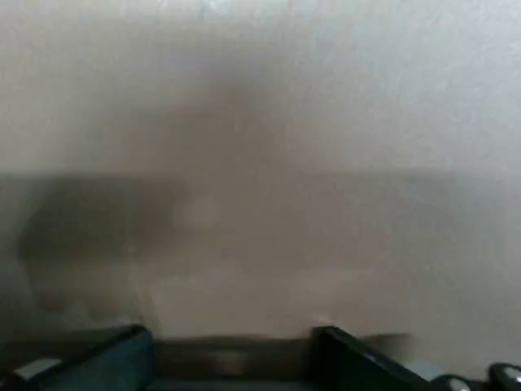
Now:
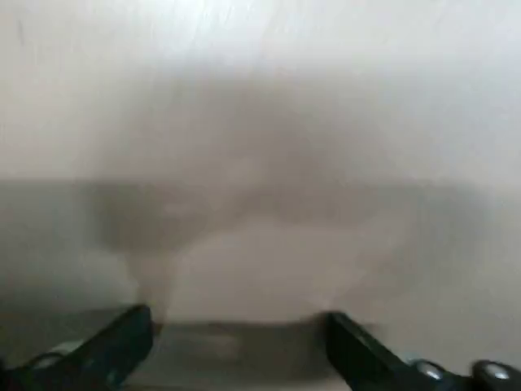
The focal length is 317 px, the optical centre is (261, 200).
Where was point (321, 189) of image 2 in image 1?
[357, 157]
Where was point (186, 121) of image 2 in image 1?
[204, 81]
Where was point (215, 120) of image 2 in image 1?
[237, 80]
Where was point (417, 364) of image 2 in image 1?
on the gripper
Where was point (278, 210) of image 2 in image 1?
[310, 183]
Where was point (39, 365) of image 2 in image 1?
on the gripper
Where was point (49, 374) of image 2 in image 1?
on the gripper
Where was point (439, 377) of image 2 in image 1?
on the gripper
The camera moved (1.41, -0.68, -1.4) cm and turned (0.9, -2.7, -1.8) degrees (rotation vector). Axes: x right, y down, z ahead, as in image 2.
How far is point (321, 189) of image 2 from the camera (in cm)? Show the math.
Same point in image 1: (357, 157)
Lens distortion: small
Corrected for the turn = (357, 157) rotated by (-0.9, 2.7, 1.8) degrees = (375, 165)
Parallax in x = 375 − 321 = 54 px
Pixels from centre = 375 − 261 = 114 px
Depth = (focal length × move right − pixels from centre × move ahead) ÷ parallax = (317 × 1.41 − 114 × (-1.4)) ÷ 54 = (446.97 − (-159.6)) ÷ 54 = 606.57 ÷ 54 = 11.2 cm
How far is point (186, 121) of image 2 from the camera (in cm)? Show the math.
Same point in image 1: (204, 81)
Lens distortion: small
Corrected for the turn = (204, 81) rotated by (-0.9, 2.7, 1.8) degrees = (223, 86)
Parallax in x = 223 − 186 = 37 px
Pixels from centre = 223 − 261 = -38 px
Depth = (focal length × move right − pixels from centre × move ahead) ÷ parallax = (317 × 1.41 − (-38) × (-1.4)) ÷ 37 = (446.97 − 53.2) ÷ 37 = 393.77 ÷ 37 = 10.6 cm
